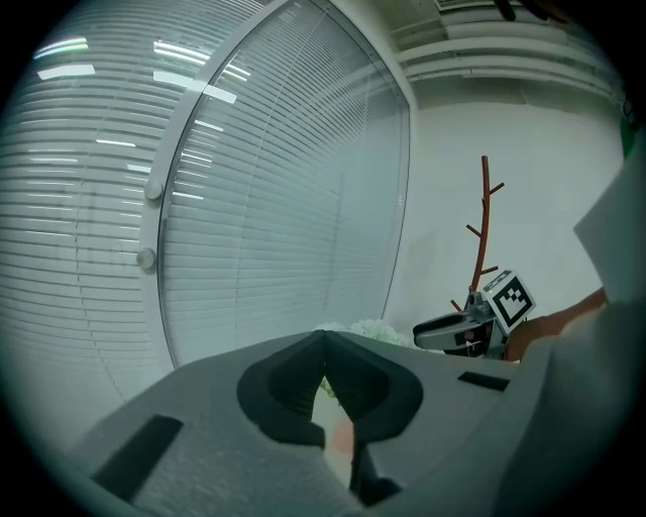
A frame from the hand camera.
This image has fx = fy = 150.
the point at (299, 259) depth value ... 418 mm.
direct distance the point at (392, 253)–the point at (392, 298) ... 310 mm.
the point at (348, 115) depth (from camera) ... 433 mm.
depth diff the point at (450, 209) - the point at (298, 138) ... 450 mm.
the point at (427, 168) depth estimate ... 842 mm.
